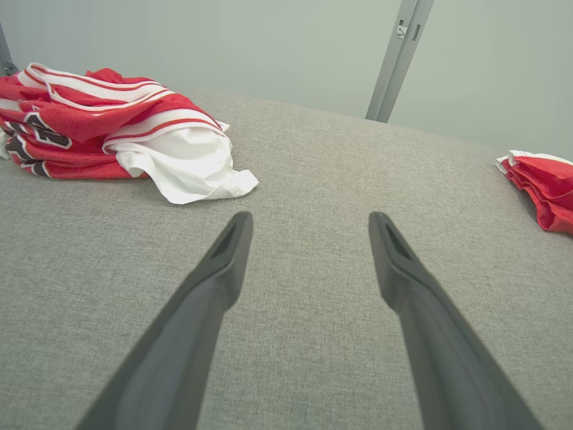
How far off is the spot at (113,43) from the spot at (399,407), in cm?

roughly 85.2 cm

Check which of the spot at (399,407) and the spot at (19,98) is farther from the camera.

the spot at (19,98)

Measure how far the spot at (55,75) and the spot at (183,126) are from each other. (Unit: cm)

roughly 16.1 cm

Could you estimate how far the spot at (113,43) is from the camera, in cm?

roughly 66.3 cm

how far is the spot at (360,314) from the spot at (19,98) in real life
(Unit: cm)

roughly 33.4 cm

